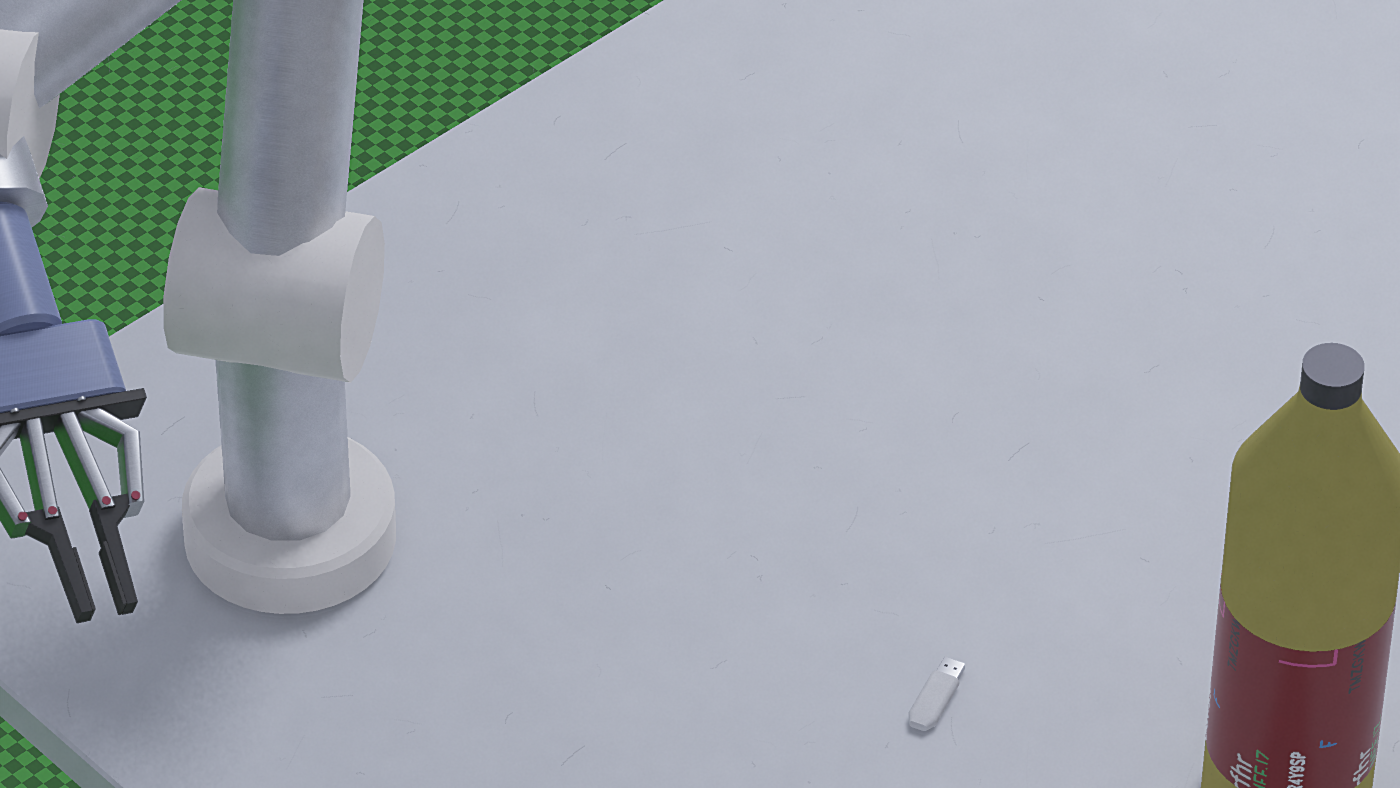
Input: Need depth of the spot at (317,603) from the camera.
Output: 3.21 m
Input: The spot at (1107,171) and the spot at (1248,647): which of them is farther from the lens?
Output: The spot at (1107,171)
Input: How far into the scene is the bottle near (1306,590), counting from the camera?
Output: 2.96 m
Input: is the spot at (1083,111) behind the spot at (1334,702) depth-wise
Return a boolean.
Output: True
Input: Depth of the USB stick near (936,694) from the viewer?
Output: 3.17 m
